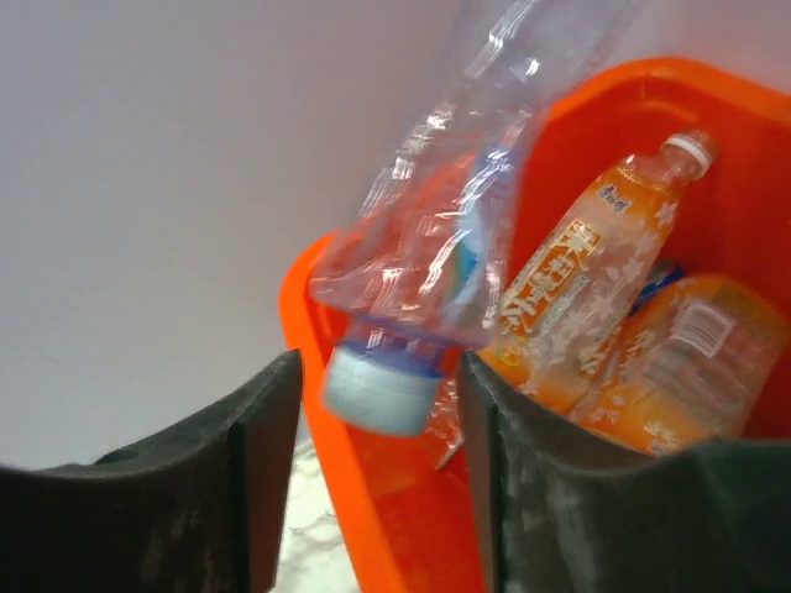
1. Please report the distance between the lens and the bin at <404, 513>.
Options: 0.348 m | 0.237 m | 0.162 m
0.237 m
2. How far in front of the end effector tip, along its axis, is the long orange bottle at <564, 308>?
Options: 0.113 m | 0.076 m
0.113 m
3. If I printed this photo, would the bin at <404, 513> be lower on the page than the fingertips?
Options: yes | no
yes
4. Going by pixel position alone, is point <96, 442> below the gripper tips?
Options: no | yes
yes
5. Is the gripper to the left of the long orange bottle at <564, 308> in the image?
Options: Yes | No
Yes
